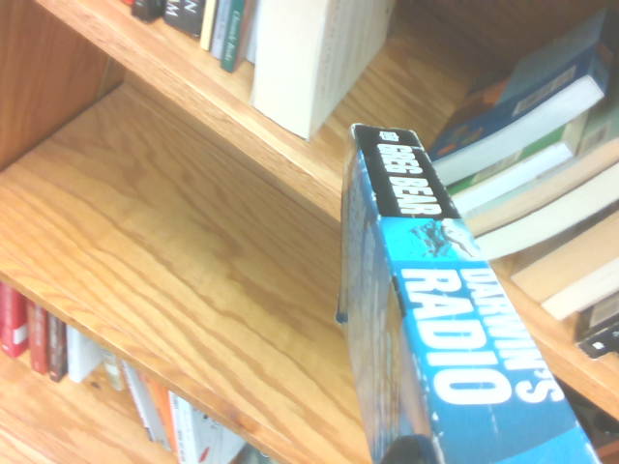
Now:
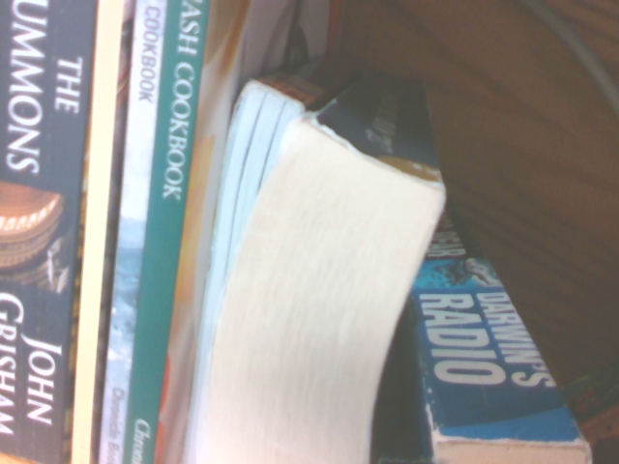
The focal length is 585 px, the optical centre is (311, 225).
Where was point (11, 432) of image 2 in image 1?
[176, 16]
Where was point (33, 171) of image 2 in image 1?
out of view
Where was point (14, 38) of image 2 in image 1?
out of view
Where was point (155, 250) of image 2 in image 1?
out of view
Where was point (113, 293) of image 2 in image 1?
out of view
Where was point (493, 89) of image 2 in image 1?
out of view
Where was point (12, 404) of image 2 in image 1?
[178, 1]
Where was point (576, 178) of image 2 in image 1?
out of view
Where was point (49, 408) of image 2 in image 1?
[195, 4]
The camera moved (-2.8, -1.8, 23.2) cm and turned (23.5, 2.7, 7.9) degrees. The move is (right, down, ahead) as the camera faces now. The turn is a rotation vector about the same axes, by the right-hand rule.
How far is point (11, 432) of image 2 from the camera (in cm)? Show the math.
Match in image 1: (176, 16)
Lens distortion: small
Without the rotation = (176, 16) rotated by (-23.5, -2.7, -7.9) degrees = (144, 284)
Shift in y = 284 - 432 = -148 px
Pixels from centre = 284 - 225 = 59 px
Depth = (focal length * move down - pixels from centre * move ahead) / shift = (585 * (-1.8) - 59 * 23.2) / (-148) = (-1053 - 1368.8) / (-148) = -2421.8 / (-148) = 16.4 cm
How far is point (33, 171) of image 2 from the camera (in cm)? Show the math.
Match in image 1: out of view, so can't triangulate
Depth ≈ 14.4 cm
